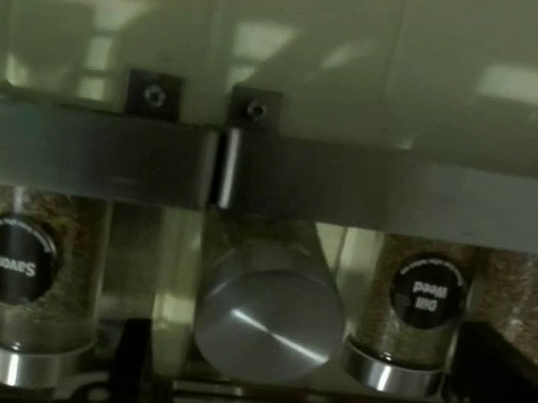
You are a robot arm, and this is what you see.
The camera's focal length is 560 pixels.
Prompt: Which side border of the image, right or left, has less space between it and the round black label at pixel (427, 283)?
Response: Right.

Prompt: If a robot mixed up left and right and fetched what it thought was the left one of the broad silver lid at pixel (391, 378) and the toppled spice bottle at pixel (44, 245) in this image, which would it bring, the toppled spice bottle at pixel (44, 245) or the broad silver lid at pixel (391, 378)?
Response: The broad silver lid.

Prompt: Seen from the reverse side of a transparent slide of this photo, which side of the broad silver lid at pixel (391, 378) is the toppled spice bottle at pixel (44, 245) on: left or right?
Response: Right.

Prompt: If the photo were flipped upside down, which of the round black label at pixel (427, 283) or the broad silver lid at pixel (391, 378) would end up nearer the bottom edge?
Response: The round black label.

Prompt: To move the round black label at pixel (427, 283) away from the middle of the image, do I slide it right or left?
Response: Right.

